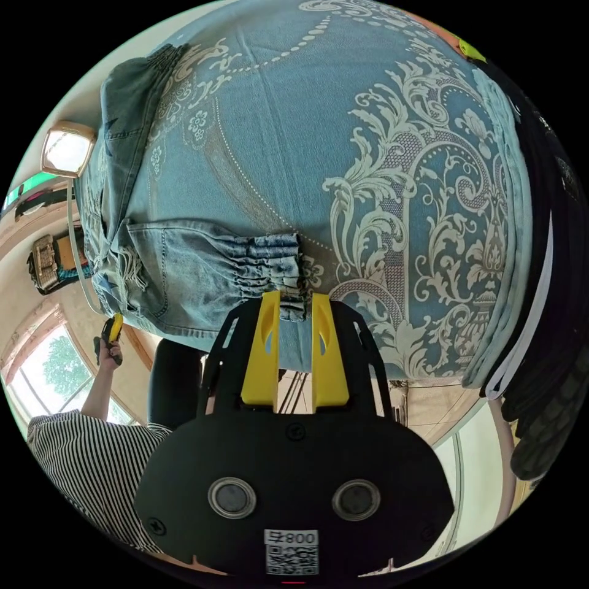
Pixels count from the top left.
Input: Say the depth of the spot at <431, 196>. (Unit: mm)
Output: 106 millimeters
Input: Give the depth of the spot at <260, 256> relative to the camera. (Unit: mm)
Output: 172 millimeters
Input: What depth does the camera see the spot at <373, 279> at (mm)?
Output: 156 millimeters
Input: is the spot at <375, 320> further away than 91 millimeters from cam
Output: yes
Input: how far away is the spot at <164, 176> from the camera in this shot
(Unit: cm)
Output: 17.1 centimeters
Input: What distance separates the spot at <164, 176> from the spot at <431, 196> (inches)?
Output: 13.3 inches
